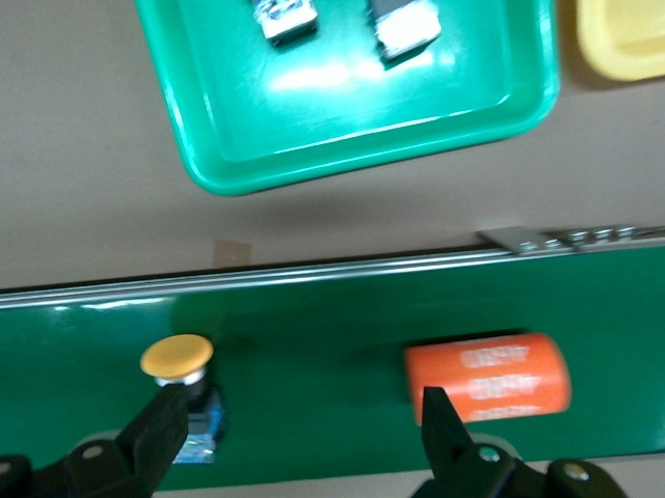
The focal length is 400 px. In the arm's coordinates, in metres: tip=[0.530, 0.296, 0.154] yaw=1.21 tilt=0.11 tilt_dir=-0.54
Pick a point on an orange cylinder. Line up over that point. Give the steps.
Orange cylinder: at (509, 376)
Where the gripper would land: (318, 315)
Gap right in the image ≈ 0.111 m
Gap up in the image ≈ -0.028 m
Image right, in the arm's axes = (cos(yaw), sin(yaw)) = (cos(1.21), sin(1.21)) = (0.353, 0.936)
Image up, in the arm's axes = (-sin(yaw), cos(yaw)) = (-0.936, 0.353)
Move = gap right · image right + gap up · image up = 0.111 · (0.353, 0.936) + (-0.028) · (-0.936, 0.353) = (0.065, 0.094) m
Target = tip + move = (0.530, 0.296) + (0.065, 0.094) = (0.595, 0.390) m
Distance to move = √(0.065² + 0.094²) = 0.114 m
Lined up before the move (within 0.02 m)? 0.114 ≥ 0.02, so no
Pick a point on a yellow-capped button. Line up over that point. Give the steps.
Yellow-capped button: at (177, 357)
Where the gripper would land: (318, 315)
Gap right in the image ≈ -0.079 m
Gap up in the image ≈ -0.015 m
Image right, in the arm's axes = (cos(yaw), sin(yaw)) = (cos(1.21), sin(1.21)) = (0.353, 0.936)
Image up, in the arm's axes = (-sin(yaw), cos(yaw)) = (-0.936, 0.353)
Move = gap right · image right + gap up · image up = -0.079 · (0.353, 0.936) + (-0.015) · (-0.936, 0.353) = (-0.014, -0.079) m
Target = tip + move = (0.530, 0.296) + (-0.014, -0.079) = (0.516, 0.217) m
Distance to move = √((-0.014)² + (-0.079)²) = 0.080 m
Lined up before the move (within 0.02 m)? 0.080 ≥ 0.02, so no
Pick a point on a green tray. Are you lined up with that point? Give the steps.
Green tray: at (266, 116)
Where the gripper would land: (318, 315)
Gap right in the image ≈ -0.038 m
Gap up in the image ≈ 0.124 m
Image right, in the arm's axes = (cos(yaw), sin(yaw)) = (cos(1.21), sin(1.21)) = (0.353, 0.936)
Image up, in the arm's axes = (-sin(yaw), cos(yaw)) = (-0.936, 0.353)
Move = gap right · image right + gap up · image up = -0.038 · (0.353, 0.936) + 0.124 · (-0.936, 0.353) = (-0.129, 0.008) m
Target = tip + move = (0.530, 0.296) + (-0.129, 0.008) = (0.401, 0.304) m
Distance to move = √((-0.129)² + 0.008²) = 0.129 m
Lined up (within 0.02 m)? 0.129 ≥ 0.02, so no
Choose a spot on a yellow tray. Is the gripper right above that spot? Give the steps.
Yellow tray: at (619, 31)
Where the gripper would land: (318, 315)
Gap right in the image ≈ 0.203 m
Gap up in the image ≈ 0.177 m
Image right, in the arm's axes = (cos(yaw), sin(yaw)) = (cos(1.21), sin(1.21)) = (0.353, 0.936)
Image up, in the arm's axes = (-sin(yaw), cos(yaw)) = (-0.936, 0.353)
Move = gap right · image right + gap up · image up = 0.203 · (0.353, 0.936) + 0.177 · (-0.936, 0.353) = (-0.094, 0.252) m
Target = tip + move = (0.530, 0.296) + (-0.094, 0.252) = (0.436, 0.548) m
Distance to move = √((-0.094)² + 0.252²) = 0.269 m
Lined up (within 0.02 m)? 0.269 ≥ 0.02, so no
